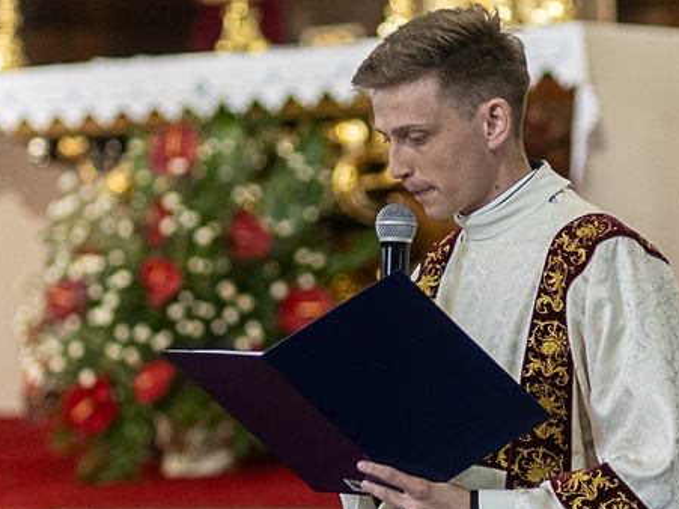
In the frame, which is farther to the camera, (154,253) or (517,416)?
(154,253)

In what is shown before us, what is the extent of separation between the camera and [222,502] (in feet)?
25.5

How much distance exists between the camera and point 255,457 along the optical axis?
8.90m

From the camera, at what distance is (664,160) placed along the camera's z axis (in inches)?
320

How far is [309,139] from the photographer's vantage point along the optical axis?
8.75 meters

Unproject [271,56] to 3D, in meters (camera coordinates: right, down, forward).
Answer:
(-0.17, -0.50, 9.04)

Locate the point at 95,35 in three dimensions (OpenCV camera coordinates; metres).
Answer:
(-1.15, -1.04, 16.85)

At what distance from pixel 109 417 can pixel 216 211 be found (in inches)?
21.9

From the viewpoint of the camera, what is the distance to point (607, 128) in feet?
26.2

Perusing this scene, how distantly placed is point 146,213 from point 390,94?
481cm

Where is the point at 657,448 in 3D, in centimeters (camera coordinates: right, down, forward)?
(32, 20, 363)

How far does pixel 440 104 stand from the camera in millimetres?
3739

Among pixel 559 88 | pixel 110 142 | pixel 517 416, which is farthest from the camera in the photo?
pixel 110 142

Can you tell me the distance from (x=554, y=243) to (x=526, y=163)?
0.14m

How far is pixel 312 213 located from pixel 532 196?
15.2 feet

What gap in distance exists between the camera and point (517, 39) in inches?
151

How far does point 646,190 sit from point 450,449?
4477 mm

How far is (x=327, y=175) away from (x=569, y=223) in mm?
4810

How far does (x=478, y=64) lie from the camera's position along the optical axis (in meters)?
3.75

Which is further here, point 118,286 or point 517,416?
point 118,286

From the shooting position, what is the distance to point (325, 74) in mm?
8949

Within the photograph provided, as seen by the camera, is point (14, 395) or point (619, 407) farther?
point (14, 395)

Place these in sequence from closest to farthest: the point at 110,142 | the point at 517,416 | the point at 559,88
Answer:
the point at 517,416 → the point at 559,88 → the point at 110,142
